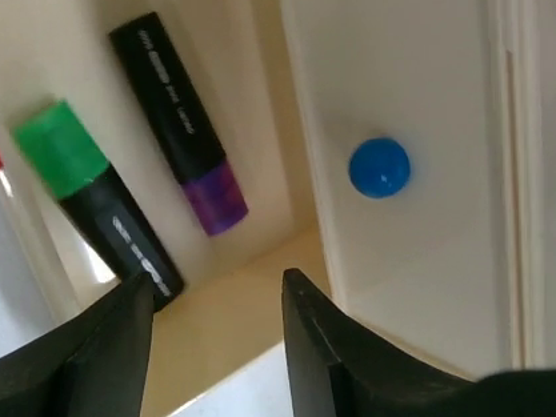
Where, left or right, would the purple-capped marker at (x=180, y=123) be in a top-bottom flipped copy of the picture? left
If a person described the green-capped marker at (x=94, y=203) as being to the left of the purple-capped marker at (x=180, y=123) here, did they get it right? yes
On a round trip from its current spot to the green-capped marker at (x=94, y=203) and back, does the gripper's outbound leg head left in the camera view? yes
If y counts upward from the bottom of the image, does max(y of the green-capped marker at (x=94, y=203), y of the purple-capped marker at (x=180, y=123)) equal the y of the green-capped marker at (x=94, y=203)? no
